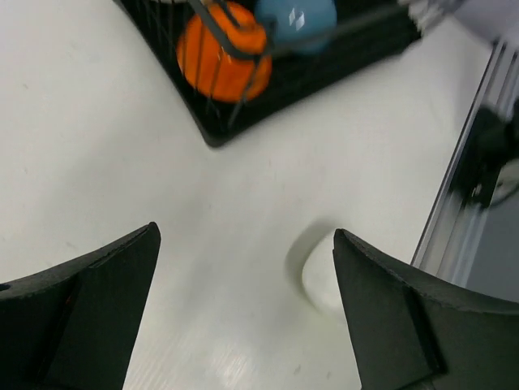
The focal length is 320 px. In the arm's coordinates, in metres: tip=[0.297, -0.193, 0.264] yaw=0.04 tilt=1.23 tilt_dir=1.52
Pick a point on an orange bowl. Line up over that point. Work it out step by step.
Orange bowl: at (224, 84)
Spot straight below the gripper: (204, 278)
Error right in the picture ≈ 0.002 m
Error up in the picture ≈ 0.207 m
Picture right, in the arm's axes = (cos(yaw), sin(yaw)) = (cos(0.04), sin(0.04)) = (0.999, 0.040)
Picture up, in the arm's axes = (-sin(yaw), cos(yaw)) = (-0.040, 0.999)
Move = error right × picture right + error up × picture up = 0.002 × (0.999, 0.040) + 0.207 × (-0.040, 0.999) = (-0.006, 0.207) m
New position = tip + move = (0.297, -0.193) + (-0.006, 0.207) = (0.291, 0.014) m
Distance to move = √((-0.006)² + 0.207²) = 0.207 m
Lined up already (within 0.02 m)? 0.207 ≥ 0.02, so no
